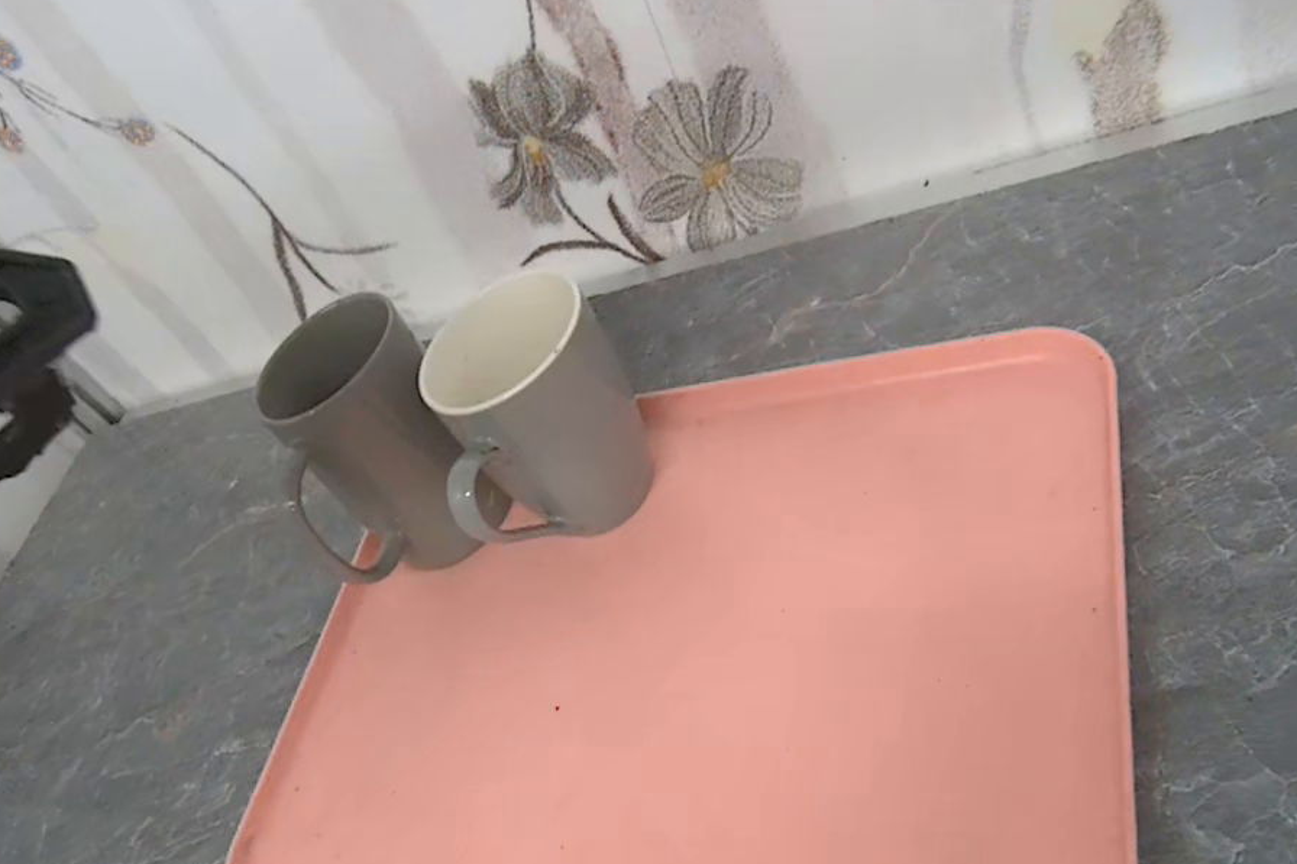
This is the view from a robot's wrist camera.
[request] Pick the larger one by real-world size: the light grey mug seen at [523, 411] or the pink tray seen at [734, 750]. Answer in JSON.
[reply] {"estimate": "pink tray"}
[request] quick one: does the light grey mug move right or left to get to the pink tray seen at [734, 750]? Answer in JSON.
[reply] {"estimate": "right"}
[request] Relative to where the pink tray seen at [734, 750] is in the frame, is the light grey mug up or down? Answer in JSON.
[reply] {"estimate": "up"}
